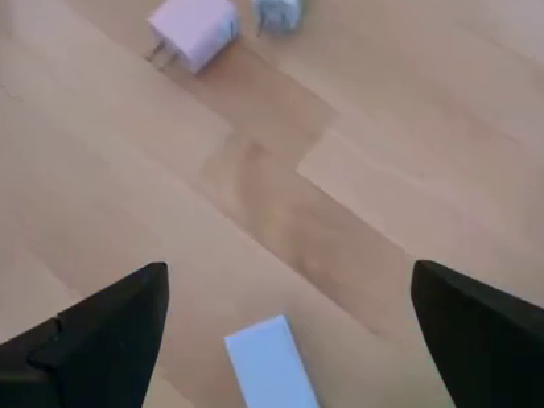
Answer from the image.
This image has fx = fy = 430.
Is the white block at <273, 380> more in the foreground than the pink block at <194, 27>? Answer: Yes.
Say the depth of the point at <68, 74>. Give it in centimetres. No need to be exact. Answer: Roughly 29 centimetres.
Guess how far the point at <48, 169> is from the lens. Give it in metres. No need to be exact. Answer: Roughly 0.27 metres.
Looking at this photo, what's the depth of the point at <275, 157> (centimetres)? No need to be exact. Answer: It's about 26 centimetres away.
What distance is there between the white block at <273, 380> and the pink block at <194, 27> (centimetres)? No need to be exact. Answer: Somewhere around 21 centimetres.
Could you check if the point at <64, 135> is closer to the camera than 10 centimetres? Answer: No.
